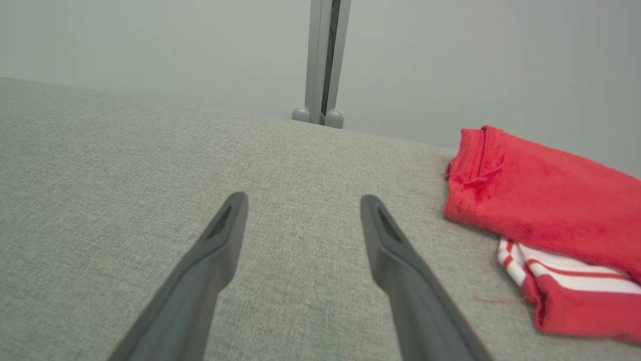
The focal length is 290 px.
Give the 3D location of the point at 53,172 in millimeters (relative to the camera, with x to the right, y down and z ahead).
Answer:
(-199, -6, 198)

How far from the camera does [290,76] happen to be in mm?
555

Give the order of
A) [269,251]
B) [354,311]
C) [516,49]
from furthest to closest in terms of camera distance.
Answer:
[516,49] → [269,251] → [354,311]

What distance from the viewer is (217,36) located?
53.6 centimetres

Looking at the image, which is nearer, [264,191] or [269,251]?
[269,251]

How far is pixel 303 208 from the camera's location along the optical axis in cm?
19.6

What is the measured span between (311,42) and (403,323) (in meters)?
0.53

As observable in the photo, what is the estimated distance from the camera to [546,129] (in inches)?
20.72

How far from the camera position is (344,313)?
14.3cm

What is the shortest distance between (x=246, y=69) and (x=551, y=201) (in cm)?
53.2

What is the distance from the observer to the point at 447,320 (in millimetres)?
63

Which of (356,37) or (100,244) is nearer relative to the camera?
(100,244)

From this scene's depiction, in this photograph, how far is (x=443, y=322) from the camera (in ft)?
0.21

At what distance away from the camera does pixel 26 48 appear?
646 millimetres

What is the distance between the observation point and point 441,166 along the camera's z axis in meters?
0.27

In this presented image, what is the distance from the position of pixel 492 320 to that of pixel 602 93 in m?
0.54

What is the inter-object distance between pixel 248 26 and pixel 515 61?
459 mm

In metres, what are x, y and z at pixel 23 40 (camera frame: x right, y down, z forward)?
(-0.725, -0.344, 0.634)

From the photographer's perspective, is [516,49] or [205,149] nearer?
[205,149]

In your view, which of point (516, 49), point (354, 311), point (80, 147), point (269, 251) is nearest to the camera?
point (354, 311)

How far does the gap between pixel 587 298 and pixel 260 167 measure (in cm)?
22.0

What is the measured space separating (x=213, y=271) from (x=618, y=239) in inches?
9.26

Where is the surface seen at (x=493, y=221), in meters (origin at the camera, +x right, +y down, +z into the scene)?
(0.113, 0.027, 0.189)
